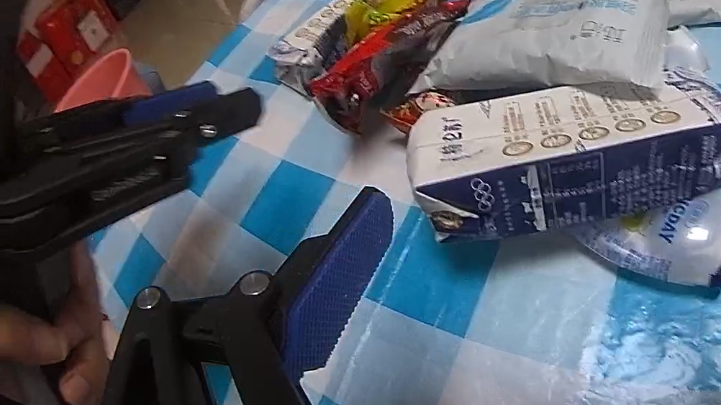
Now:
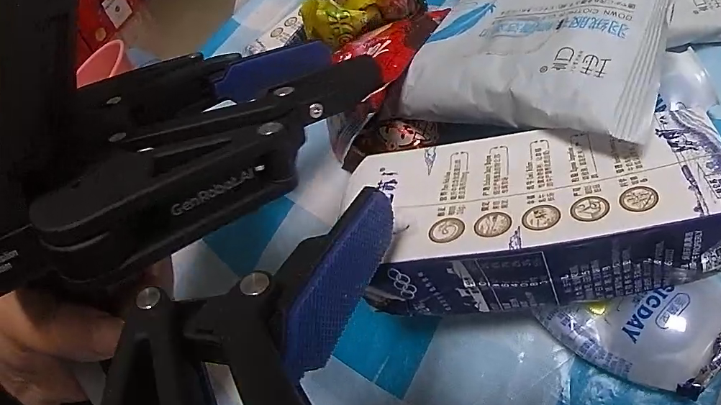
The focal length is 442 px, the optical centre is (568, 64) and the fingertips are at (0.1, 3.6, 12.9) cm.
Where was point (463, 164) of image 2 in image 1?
[516, 109]
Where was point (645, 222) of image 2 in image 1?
[673, 128]
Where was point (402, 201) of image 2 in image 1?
[471, 136]
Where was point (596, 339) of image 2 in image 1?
[637, 249]
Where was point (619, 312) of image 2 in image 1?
[652, 224]
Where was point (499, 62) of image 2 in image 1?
[533, 34]
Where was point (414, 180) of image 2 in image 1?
[477, 122]
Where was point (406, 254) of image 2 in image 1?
[487, 166]
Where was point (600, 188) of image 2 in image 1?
[633, 114]
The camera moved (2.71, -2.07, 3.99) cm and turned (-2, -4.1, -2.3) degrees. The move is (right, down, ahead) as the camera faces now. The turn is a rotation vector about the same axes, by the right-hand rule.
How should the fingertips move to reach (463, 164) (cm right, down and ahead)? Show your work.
In image 1: (516, 109)
Lens distortion: small
With the camera's turn undone = (516, 109) rotated by (2, 4.1, 2.3) degrees = (547, 92)
Shift in x = 547 - 463 = 84 px
Pixels from centre = 547 - 568 = -21 px
Depth = (focal length * move right - pixels from centre * move ahead) / shift = (442 * 2.71 - (-21) * 3.99) / 84 = (1197.82 - (-83.79)) / 84 = 1281.61 / 84 = 15.3 cm
Right of the camera: about -3.8 cm
Down from the camera: about 3.6 cm
From the fingertips = (right, down, depth) - fingertips = (-3.8, 3.6, 15.3) - (0.1, 3.6, 12.9) = (-3.9, 0.0, 2.4) cm
Would closing now pinch that exact spot? no
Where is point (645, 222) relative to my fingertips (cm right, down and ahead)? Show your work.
In image 1: (673, 128)
Lens distortion: small
With the camera's turn undone = (673, 128) rotated by (2, 4.1, 2.3) degrees = (704, 118)
Shift in y = 118 - 222 = -104 px
Pixels from centre = 118 - 64 = 54 px
Depth = (focal length * move down - pixels from centre * move ahead) / shift = (442 * (-2.07) - 54 * 3.99) / (-104) = (-914.94 - 215.46) / (-104) = -1130.4 / (-104) = 10.9 cm
Right of the camera: about 2.0 cm
Down from the camera: about 4.1 cm
From the fingertips = (right, down, depth) - fingertips = (2.0, 4.1, 10.9) - (0.1, 3.6, 12.9) = (1.9, 0.5, -2.0) cm
Would closing now pinch that exact spot? yes
